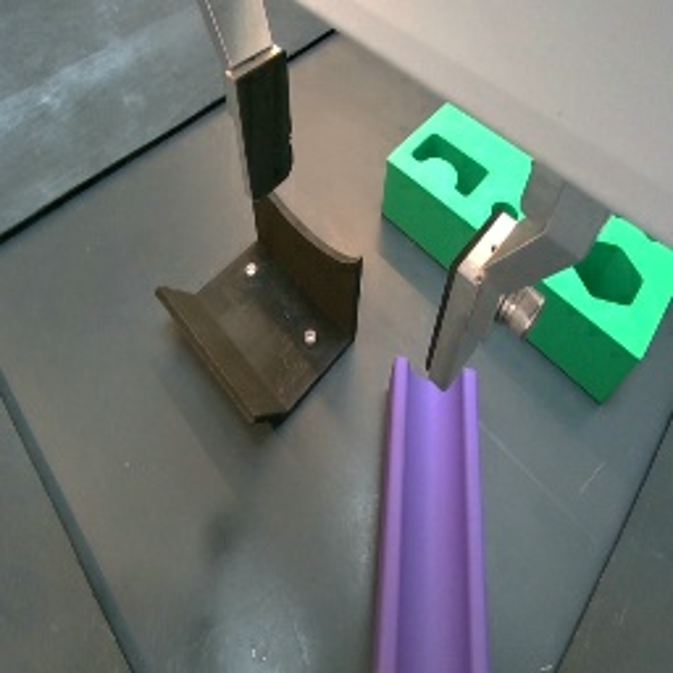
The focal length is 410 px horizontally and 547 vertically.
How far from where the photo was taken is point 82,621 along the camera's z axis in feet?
0.769

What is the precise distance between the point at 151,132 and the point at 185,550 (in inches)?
13.28

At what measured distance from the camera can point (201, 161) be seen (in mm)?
440

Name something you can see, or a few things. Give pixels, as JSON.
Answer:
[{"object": "green board", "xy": [461, 185]}]

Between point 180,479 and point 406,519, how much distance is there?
158mm

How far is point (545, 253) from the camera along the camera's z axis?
97 millimetres

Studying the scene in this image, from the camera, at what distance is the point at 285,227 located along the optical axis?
32.9cm

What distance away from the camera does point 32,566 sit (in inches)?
9.43

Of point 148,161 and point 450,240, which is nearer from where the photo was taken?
point 450,240

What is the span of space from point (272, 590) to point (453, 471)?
0.429 feet

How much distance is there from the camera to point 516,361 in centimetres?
33.6

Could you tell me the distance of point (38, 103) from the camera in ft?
1.294

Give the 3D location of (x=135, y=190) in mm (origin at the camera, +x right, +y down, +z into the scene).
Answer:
(-199, -112, 419)

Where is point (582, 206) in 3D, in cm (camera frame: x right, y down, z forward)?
(5.4, -2.1, 8.6)

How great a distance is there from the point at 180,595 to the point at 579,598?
25.4 cm

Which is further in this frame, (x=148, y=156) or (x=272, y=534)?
(x=148, y=156)

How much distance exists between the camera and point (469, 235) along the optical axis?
1.112ft

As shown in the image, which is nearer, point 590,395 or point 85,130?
point 590,395
